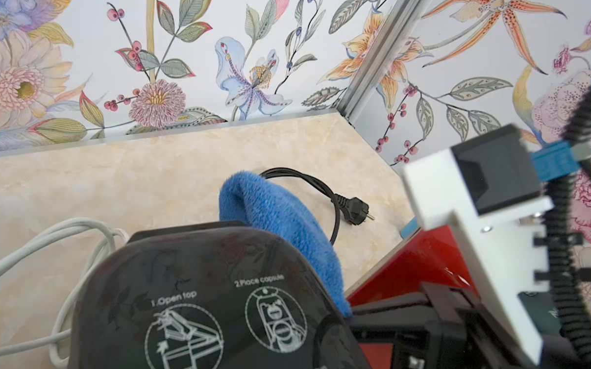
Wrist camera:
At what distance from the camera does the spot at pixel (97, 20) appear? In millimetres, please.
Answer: 360
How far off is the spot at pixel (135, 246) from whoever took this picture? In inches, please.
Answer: 4.1
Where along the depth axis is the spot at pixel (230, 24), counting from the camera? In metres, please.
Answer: 0.487
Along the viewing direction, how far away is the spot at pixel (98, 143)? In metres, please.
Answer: 0.440
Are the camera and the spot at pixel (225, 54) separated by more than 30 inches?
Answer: no
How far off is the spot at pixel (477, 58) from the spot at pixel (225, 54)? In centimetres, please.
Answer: 43.7
